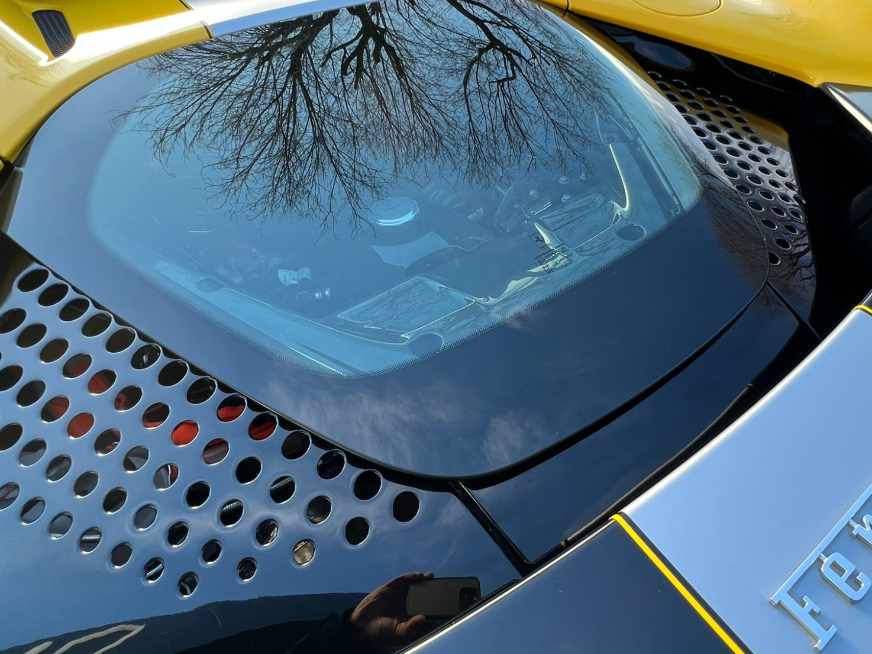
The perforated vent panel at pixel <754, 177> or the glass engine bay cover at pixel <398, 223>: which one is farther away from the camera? The perforated vent panel.
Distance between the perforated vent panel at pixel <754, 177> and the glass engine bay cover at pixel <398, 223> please 20.5 in.
